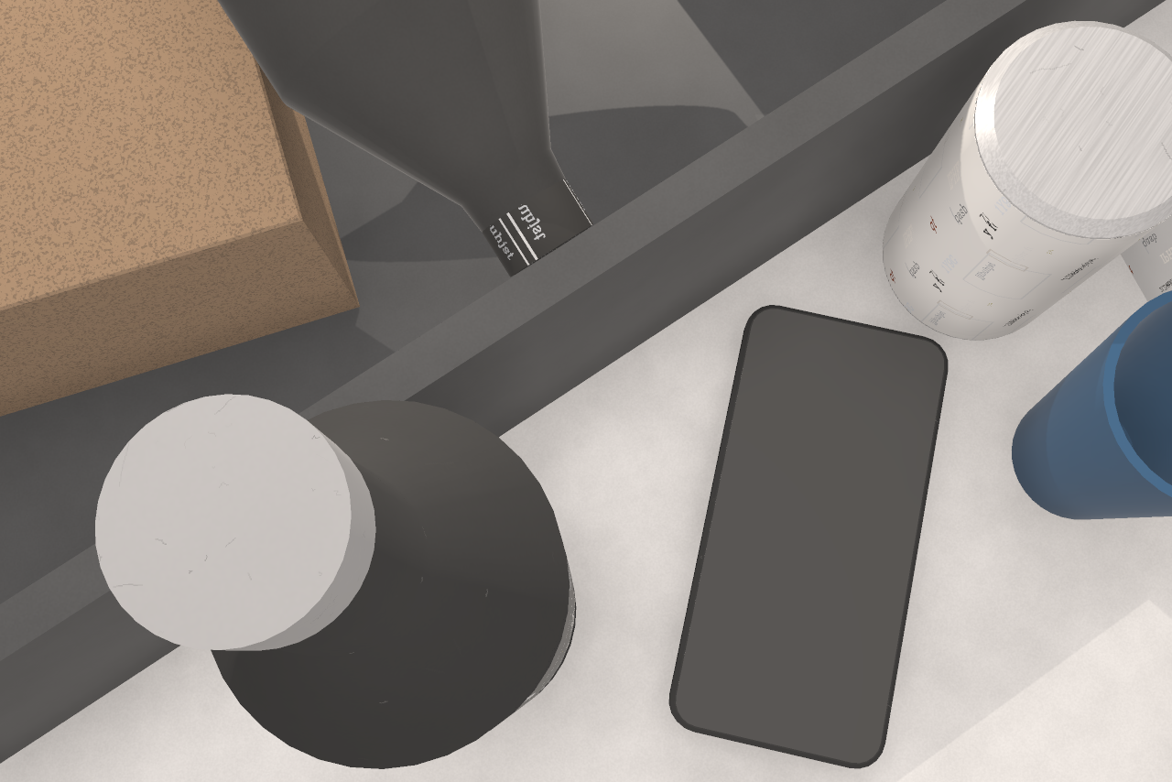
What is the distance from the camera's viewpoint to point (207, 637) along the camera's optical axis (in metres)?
0.142

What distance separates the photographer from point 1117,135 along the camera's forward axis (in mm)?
346

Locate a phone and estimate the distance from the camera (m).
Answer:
(811, 537), 0.436 m

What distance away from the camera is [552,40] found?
1.581ft

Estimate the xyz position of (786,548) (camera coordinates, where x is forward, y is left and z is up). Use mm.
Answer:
(435, -71, -56)

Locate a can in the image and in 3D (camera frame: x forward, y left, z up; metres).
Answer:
(1036,180), at (0.343, -0.125, 0.058)

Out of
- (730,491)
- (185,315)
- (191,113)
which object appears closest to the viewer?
(191,113)

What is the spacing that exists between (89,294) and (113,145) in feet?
0.149

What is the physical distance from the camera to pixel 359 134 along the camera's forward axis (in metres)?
0.355

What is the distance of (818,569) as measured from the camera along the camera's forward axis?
434mm

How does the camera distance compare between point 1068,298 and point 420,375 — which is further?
point 1068,298

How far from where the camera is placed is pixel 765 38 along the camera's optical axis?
1.581 ft

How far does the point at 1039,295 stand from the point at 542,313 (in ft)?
0.554

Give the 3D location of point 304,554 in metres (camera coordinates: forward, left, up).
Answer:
(0.144, 0.033, -0.019)

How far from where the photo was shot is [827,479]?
0.440m

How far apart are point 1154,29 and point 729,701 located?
0.309 metres

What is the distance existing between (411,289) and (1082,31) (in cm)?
24.2

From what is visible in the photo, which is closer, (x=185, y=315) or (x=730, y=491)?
(x=185, y=315)

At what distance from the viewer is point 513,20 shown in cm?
34.6
